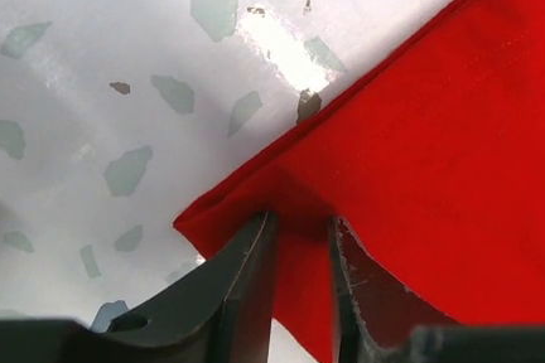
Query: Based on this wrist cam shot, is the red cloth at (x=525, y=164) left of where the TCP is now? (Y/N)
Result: N
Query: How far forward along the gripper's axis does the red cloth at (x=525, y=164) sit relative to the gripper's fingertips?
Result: 0.029 meters
